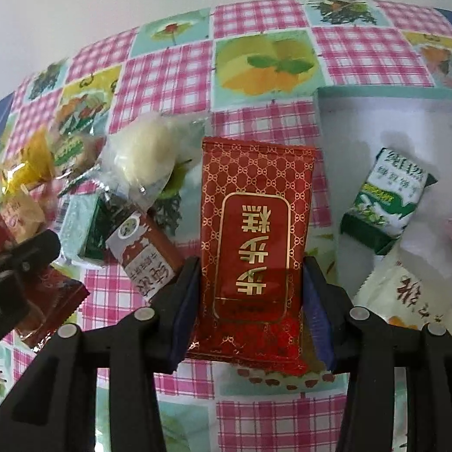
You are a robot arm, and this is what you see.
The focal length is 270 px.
[request] Where the patterned red packet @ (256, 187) is the reference, is the white foam tray @ (447, 130) right or left of it in the photo?
[reply] right
[request] In the robot's view, is the patterned red packet narrower than 1 inch?
[reply] no
[request] Camera-relative depth: does the white foam tray @ (447, 130) move closer or farther to get to the patterned red packet?
[reply] closer
